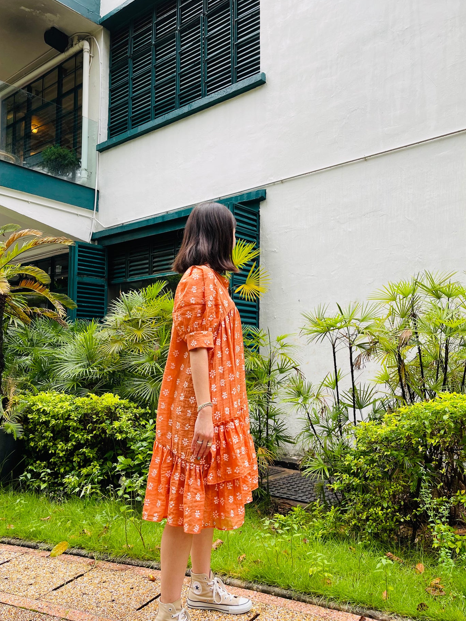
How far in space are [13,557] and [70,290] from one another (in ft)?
21.1

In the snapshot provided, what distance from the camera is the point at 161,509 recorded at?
7.46 feet

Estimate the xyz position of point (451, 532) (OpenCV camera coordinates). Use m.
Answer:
(1.29, 1.31, 3.02)

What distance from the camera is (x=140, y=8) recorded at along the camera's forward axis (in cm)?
938

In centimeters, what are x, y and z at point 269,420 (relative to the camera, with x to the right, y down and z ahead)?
(37, 112, 528)

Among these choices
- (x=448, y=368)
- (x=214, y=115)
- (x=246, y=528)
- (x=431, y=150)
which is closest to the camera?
(x=246, y=528)

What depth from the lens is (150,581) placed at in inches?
112

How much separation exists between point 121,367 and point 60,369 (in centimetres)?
79

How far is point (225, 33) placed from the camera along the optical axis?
317 inches

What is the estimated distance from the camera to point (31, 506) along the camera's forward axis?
432 centimetres

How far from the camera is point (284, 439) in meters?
4.64

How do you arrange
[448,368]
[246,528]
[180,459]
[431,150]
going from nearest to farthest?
1. [180,459]
2. [246,528]
3. [448,368]
4. [431,150]

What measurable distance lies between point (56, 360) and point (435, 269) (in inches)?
178

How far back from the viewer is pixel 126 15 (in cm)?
963

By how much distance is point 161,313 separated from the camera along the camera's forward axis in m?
5.73

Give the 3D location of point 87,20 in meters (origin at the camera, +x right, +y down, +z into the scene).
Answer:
(-2.72, -5.42, 9.78)

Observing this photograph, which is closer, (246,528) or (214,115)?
(246,528)

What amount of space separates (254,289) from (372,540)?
3076 millimetres

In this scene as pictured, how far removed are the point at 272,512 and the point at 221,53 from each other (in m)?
6.79

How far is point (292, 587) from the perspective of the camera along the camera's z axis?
8.92ft

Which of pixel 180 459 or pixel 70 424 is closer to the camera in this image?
pixel 180 459

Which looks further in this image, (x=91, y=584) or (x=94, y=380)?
(x=94, y=380)

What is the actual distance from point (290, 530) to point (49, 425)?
2490 mm
